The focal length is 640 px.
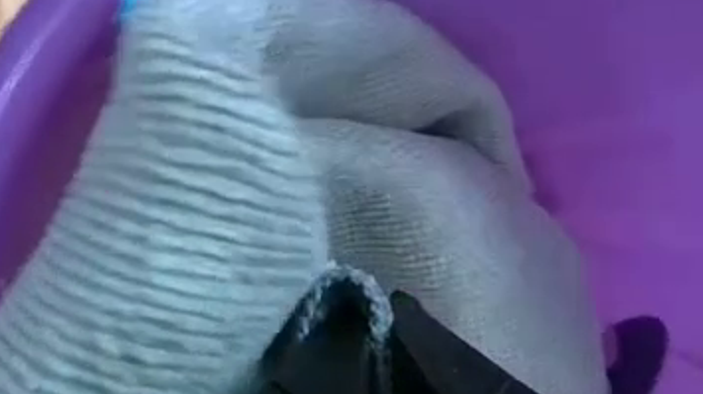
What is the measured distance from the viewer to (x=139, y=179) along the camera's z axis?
85 mm

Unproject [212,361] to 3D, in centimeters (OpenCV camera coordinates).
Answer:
(-1.8, 2.2, 8.4)

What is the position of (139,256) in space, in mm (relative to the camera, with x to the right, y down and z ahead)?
(-28, 8, 83)

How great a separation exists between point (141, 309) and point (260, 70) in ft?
0.123

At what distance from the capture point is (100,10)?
8.7 centimetres

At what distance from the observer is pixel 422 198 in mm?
116

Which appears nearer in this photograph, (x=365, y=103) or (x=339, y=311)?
(x=339, y=311)

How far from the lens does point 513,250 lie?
0.439 feet

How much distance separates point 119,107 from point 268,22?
0.082ft

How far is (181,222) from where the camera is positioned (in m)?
0.084

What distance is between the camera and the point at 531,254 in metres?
0.140

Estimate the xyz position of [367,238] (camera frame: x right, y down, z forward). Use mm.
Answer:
(3, 7, 112)

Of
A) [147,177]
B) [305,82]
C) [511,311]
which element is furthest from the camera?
[511,311]

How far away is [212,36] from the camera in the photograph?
0.090m

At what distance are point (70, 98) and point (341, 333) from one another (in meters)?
0.051

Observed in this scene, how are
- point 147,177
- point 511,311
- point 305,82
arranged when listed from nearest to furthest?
point 147,177 → point 305,82 → point 511,311

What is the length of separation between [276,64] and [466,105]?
4.9 cm

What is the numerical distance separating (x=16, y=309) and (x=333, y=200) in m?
0.051

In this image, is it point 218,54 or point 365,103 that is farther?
point 365,103

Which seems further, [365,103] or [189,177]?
[365,103]

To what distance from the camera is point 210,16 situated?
9.0cm

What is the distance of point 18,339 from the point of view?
0.083 metres
